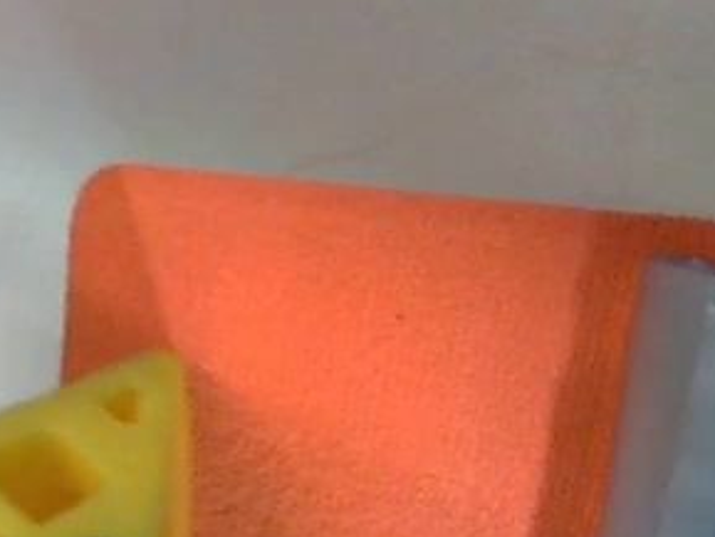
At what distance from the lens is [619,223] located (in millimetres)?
121

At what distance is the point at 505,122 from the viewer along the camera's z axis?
13.4 cm

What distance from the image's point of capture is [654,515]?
0.118 m

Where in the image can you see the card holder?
[372, 377]

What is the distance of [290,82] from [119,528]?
0.092 m

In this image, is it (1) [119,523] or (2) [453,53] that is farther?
(2) [453,53]

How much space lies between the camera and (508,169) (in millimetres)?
134

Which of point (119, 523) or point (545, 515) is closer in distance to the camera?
point (119, 523)

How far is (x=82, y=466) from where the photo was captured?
96mm

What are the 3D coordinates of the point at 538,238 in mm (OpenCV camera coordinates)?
(23, -4, 125)

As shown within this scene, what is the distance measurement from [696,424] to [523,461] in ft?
0.074

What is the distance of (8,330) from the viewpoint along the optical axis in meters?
0.241

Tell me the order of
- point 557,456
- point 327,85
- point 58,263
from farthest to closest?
point 58,263 > point 327,85 > point 557,456

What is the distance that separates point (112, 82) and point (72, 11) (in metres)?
0.021

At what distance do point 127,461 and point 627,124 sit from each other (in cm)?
7.1

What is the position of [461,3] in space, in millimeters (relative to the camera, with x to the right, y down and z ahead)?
(14, -36, 137)

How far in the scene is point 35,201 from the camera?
8.88 inches

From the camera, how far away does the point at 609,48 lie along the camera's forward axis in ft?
0.402
